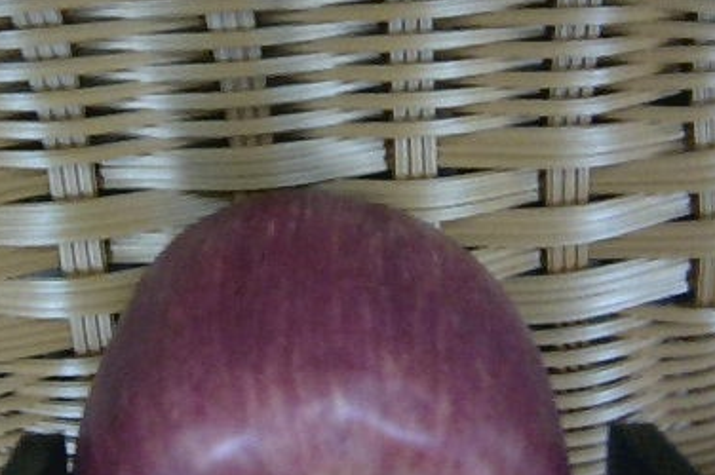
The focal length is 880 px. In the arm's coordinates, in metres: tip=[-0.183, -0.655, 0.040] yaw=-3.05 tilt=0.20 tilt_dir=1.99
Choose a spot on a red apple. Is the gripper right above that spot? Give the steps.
Red apple: at (320, 409)
Where the gripper would land: (315, 374)
Gap right in the image ≈ -0.007 m
Gap up in the image ≈ 0.035 m, after correcting for the viewing angle (in raw pixels, the point is below the landing spot)
Image right, in the arm's axes = (cos(yaw), sin(yaw)) = (cos(-3.05), sin(-3.05)) = (-0.996, -0.091)
Image up, in the arm's axes = (-sin(yaw), cos(yaw)) = (0.091, -0.996)
Move = gap right · image right + gap up · image up = -0.007 · (-0.996, -0.091) + 0.035 · (0.091, -0.996) = (0.010, -0.034) m
New position = tip + move = (-0.183, -0.655) + (0.010, -0.034) = (-0.173, -0.689) m
Distance to move = √(0.010² + (-0.034)²) = 0.035 m
Lined up (within 0.02 m)? 0.035 ≥ 0.02, so no
